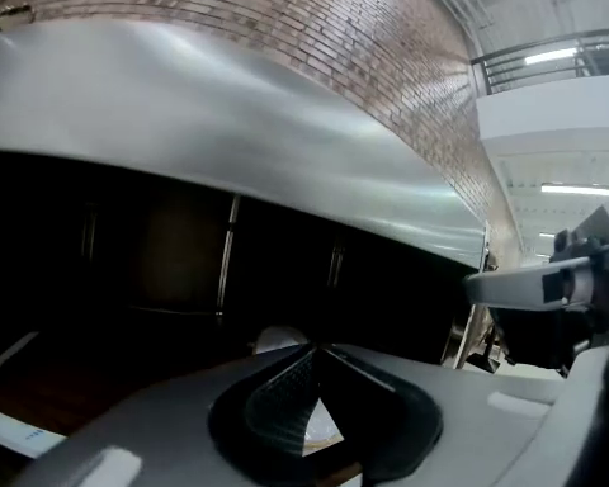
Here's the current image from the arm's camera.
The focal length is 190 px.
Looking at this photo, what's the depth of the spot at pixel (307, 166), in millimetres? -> Approximately 98 millimetres.
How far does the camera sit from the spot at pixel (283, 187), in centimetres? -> Approximately 9 centimetres.
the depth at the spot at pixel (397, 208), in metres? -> Approximately 0.14 metres.
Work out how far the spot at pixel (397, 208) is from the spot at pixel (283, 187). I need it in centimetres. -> Approximately 9 centimetres.
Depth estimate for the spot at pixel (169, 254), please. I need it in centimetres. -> Approximately 41 centimetres.
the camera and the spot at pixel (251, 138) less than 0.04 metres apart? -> No.
